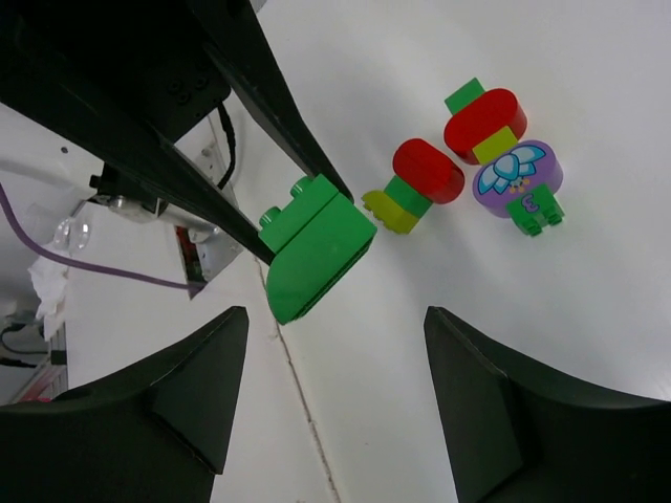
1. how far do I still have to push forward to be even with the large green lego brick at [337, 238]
1.7 cm
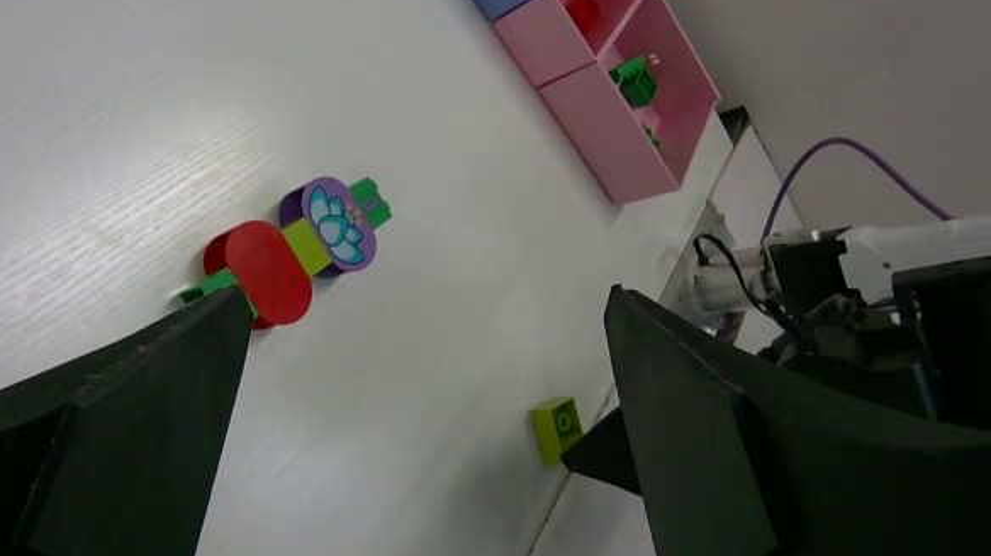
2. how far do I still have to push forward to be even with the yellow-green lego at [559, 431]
12.8 cm
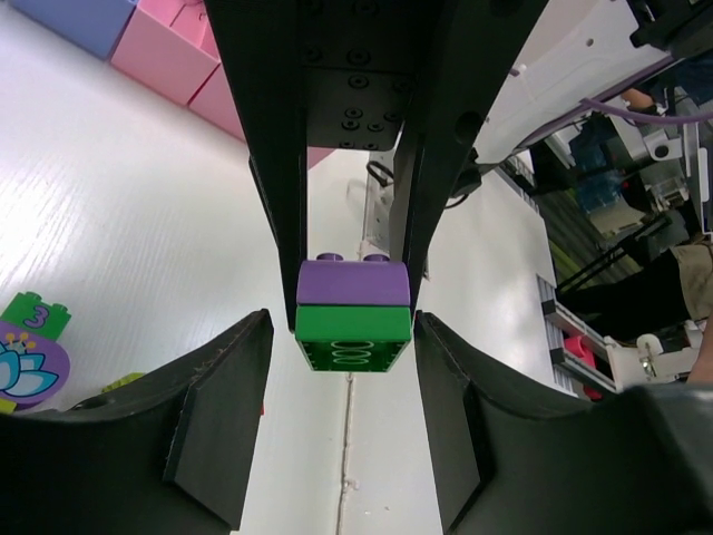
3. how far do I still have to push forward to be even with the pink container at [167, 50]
30.8 cm
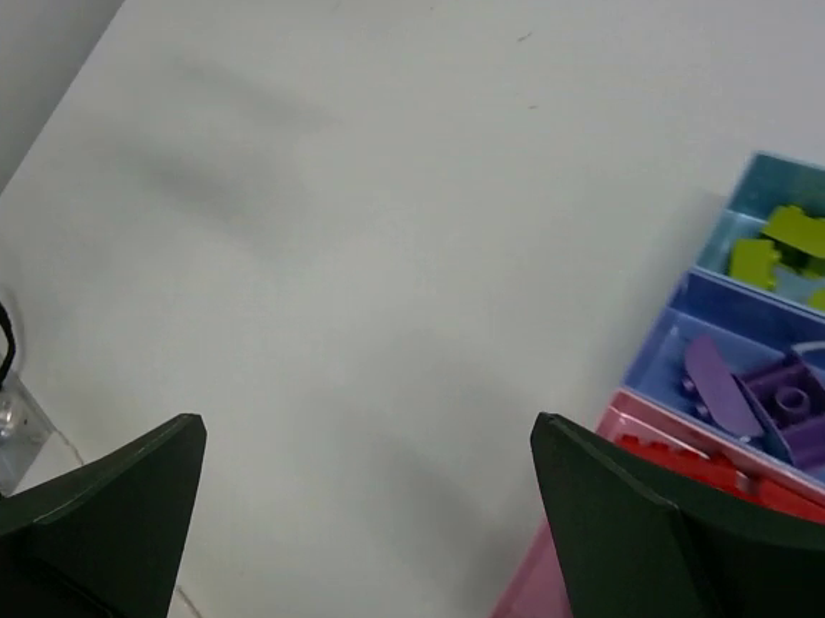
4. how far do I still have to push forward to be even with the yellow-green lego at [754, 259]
16.3 cm
